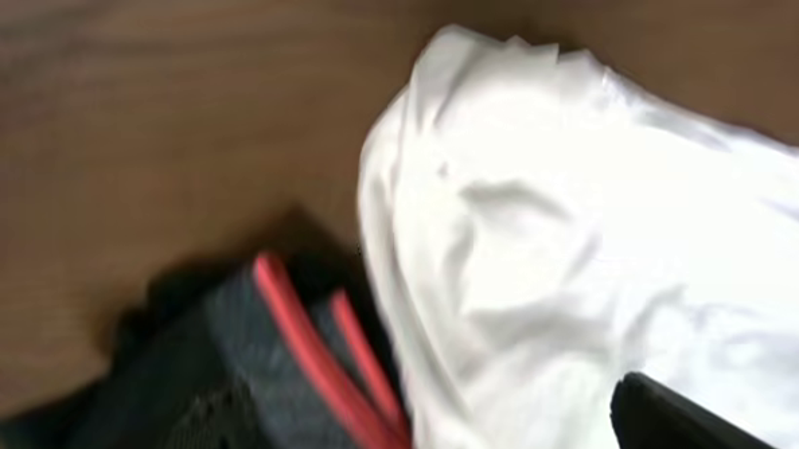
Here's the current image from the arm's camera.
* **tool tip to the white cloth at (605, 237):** 0.22 m
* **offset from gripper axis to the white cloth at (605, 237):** right by 0.11 m and down by 0.05 m
